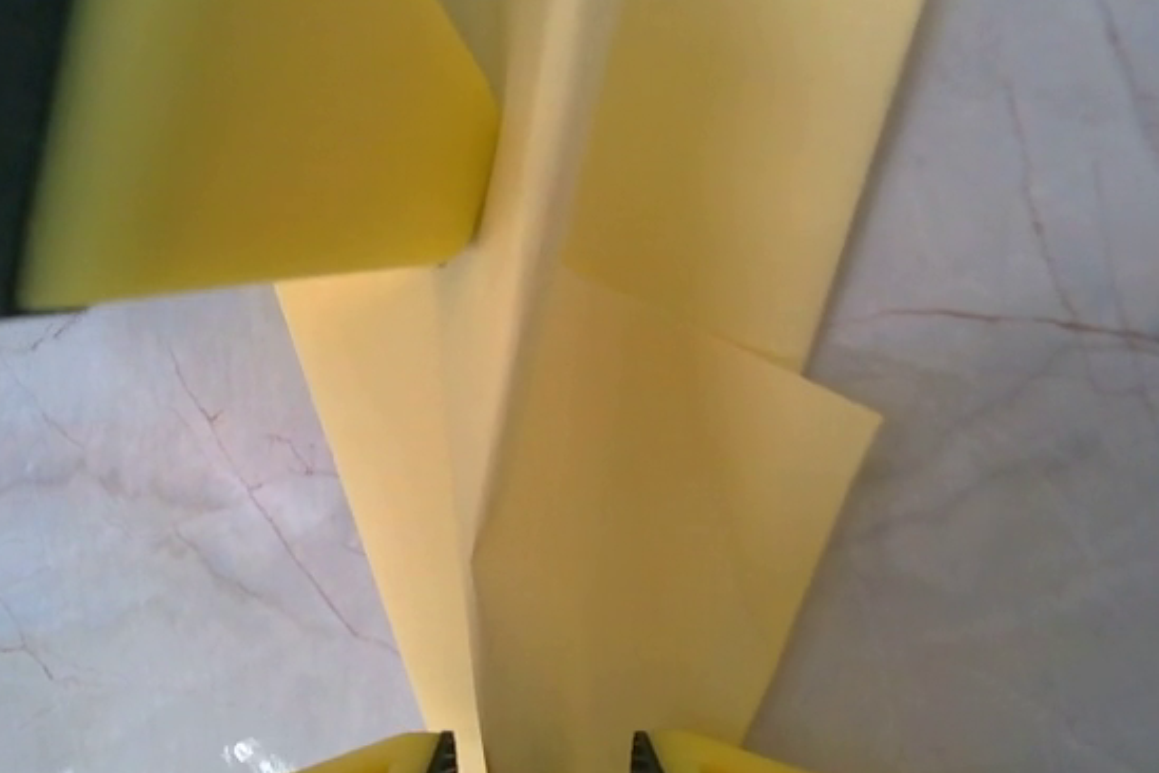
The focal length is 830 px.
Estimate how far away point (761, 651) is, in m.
0.09
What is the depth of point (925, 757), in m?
0.08
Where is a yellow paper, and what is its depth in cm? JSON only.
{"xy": [754, 68], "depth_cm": 8.5}
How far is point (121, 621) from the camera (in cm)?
15.6
